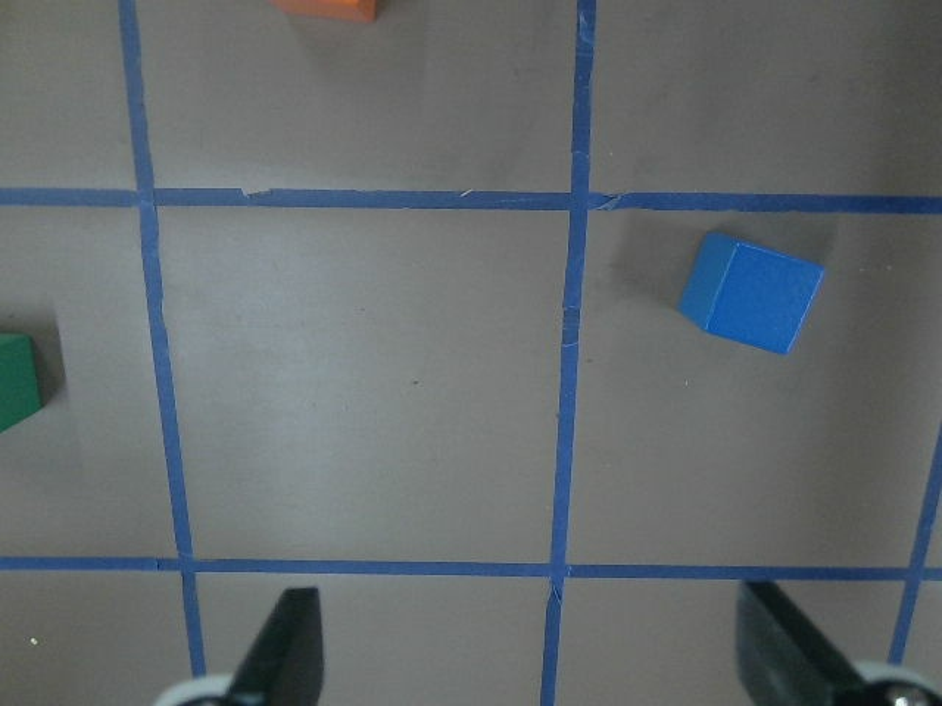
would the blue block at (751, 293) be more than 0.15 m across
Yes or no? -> no
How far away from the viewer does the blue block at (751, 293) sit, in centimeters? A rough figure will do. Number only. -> 35
